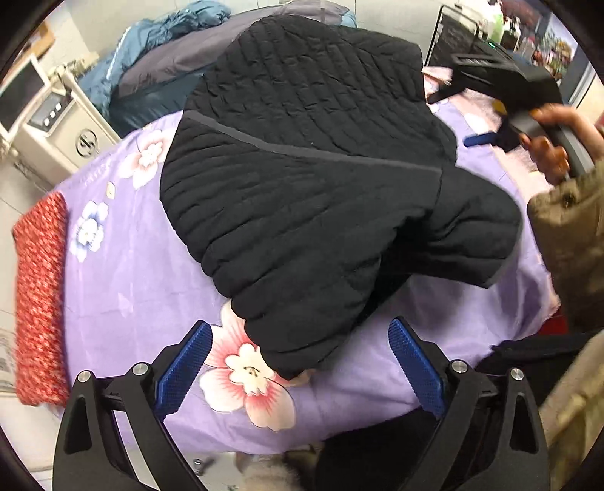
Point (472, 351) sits 0.225 metres from the camera.
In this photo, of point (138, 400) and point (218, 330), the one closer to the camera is point (138, 400).
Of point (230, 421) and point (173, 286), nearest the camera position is point (230, 421).
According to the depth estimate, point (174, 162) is 0.230 metres from the camera.
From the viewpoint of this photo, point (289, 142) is 0.242 metres away.
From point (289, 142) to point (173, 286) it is 0.246 metres.
